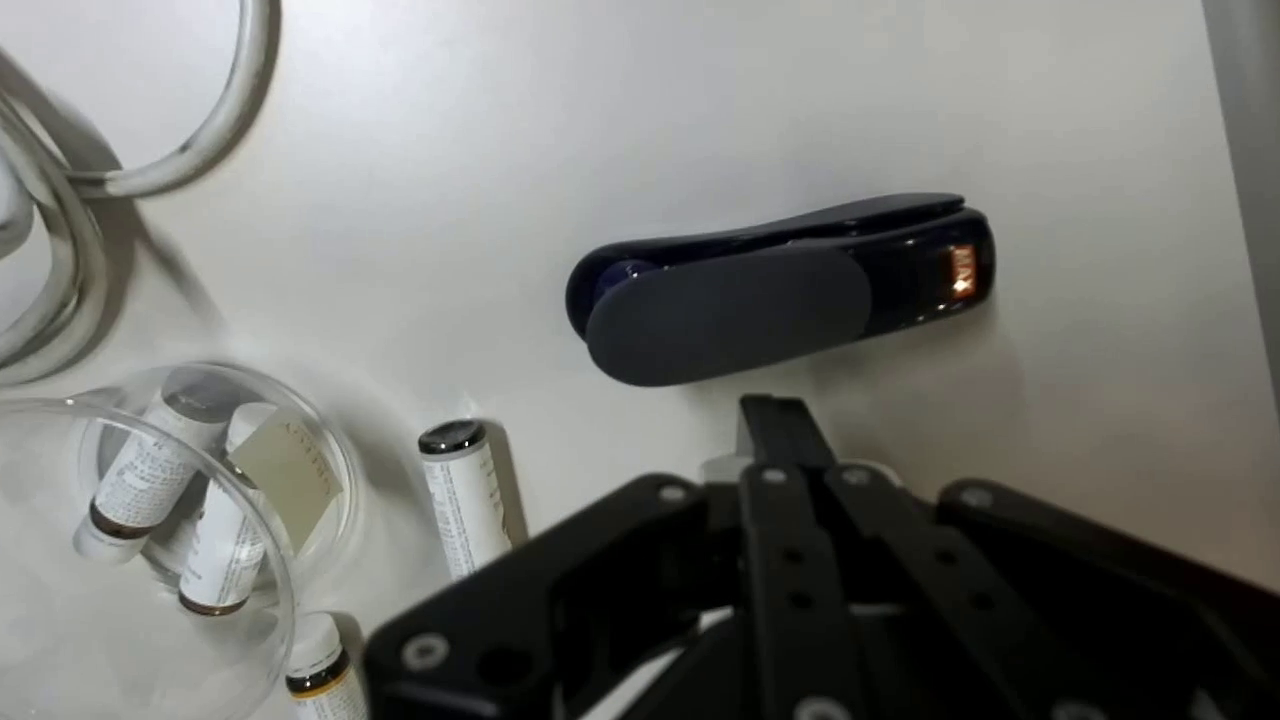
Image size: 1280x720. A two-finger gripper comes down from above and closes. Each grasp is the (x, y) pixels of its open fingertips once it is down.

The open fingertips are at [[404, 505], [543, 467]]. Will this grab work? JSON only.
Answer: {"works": false, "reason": "blocked"}

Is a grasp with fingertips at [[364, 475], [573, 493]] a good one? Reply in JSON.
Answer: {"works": false, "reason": "blocked"}

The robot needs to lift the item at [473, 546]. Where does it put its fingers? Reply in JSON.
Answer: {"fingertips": [[451, 387], [486, 574]]}

